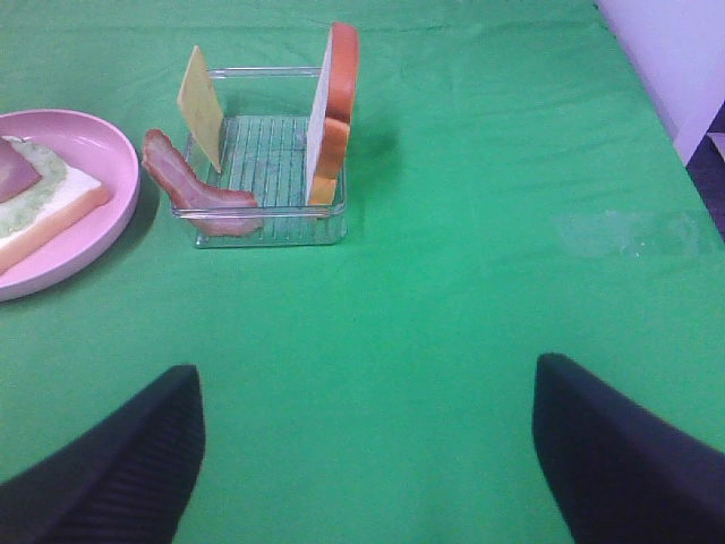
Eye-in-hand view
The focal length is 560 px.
(1) how much further does the gripper need to advance to be level with the cheese slice @ (66, 193)
a: 36.0 centimetres
b: 59.7 centimetres
Solution: a
(2) How far forward is the bacon strip @ (164, 163), measured from the fingertips along where the gripper points?
a: 14.9 centimetres
b: 31.8 centimetres
Solution: b
(3) how far left-right is the bacon strip @ (164, 163) relative to the hand
a: left: 13.9 centimetres
b: right: 13.9 centimetres
Solution: a
(4) Could you work out how far sideways the hand has to go to line up with the cheese slice @ (66, 193)?
a: right: 23.6 centimetres
b: left: 23.6 centimetres
Solution: b
